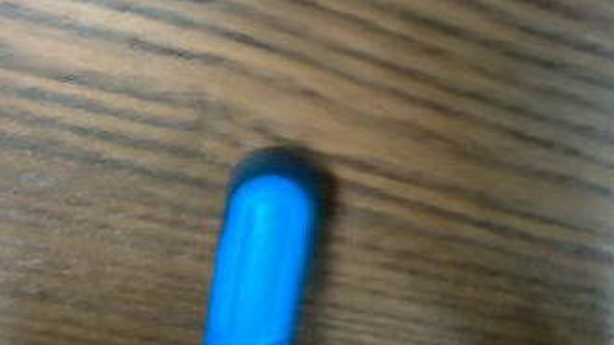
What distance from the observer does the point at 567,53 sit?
0.230 feet

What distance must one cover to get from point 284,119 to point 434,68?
0.73 inches

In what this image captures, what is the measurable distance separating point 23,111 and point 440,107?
50 millimetres

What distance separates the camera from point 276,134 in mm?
75

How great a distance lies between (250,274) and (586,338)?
5.1 centimetres

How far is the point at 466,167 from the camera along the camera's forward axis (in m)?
0.076

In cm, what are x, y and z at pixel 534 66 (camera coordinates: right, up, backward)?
(2.6, 1.2, -7.1)

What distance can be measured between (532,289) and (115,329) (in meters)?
0.060

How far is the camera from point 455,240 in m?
0.080

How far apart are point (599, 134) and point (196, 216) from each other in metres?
0.051

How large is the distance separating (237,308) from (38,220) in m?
0.030

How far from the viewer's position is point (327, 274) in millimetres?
83

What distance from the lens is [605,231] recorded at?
79 mm

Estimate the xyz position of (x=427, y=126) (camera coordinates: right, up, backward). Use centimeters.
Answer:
(1.5, 0.5, -7.4)

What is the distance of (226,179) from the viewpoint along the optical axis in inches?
3.05

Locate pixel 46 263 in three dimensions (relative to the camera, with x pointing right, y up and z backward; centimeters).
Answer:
(-3.6, -1.3, -8.3)

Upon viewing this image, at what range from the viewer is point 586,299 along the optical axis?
8.3 cm

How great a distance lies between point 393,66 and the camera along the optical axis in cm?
7.1
